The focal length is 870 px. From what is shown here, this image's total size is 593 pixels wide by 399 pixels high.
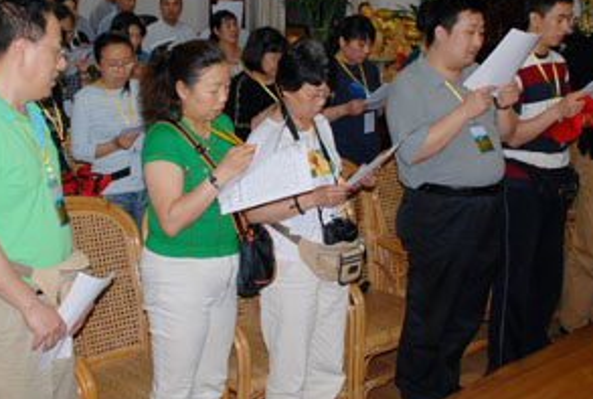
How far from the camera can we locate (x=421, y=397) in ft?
10.2

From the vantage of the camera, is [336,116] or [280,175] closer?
[280,175]

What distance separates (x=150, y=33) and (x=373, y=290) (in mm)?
3880

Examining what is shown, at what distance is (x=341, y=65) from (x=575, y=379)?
9.01ft

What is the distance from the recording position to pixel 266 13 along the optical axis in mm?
12072

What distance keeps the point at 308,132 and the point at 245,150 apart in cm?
51

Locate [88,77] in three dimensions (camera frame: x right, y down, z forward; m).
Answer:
(-1.20, -0.70, 4.91)

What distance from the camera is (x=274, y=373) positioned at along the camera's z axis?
9.08ft

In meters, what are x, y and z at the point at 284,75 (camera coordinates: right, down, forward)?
(-0.04, -0.36, 2.50)

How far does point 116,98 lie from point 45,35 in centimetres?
169

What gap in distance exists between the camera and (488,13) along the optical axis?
11.2 feet

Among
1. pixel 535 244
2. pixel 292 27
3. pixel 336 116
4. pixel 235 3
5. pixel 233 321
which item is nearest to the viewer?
pixel 233 321

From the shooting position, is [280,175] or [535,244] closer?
[280,175]

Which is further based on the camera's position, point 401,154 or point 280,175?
point 401,154

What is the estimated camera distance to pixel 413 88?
2827mm

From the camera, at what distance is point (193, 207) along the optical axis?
2.17 meters

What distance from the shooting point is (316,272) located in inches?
102

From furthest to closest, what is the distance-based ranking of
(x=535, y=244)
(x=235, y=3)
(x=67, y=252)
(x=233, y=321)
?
(x=235, y=3), (x=535, y=244), (x=233, y=321), (x=67, y=252)

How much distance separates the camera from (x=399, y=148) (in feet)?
9.46

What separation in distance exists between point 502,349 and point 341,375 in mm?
786

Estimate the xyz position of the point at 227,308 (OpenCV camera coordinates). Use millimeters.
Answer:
(-194, 302, 2453)

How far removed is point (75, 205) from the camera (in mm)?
2749

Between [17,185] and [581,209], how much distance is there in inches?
106
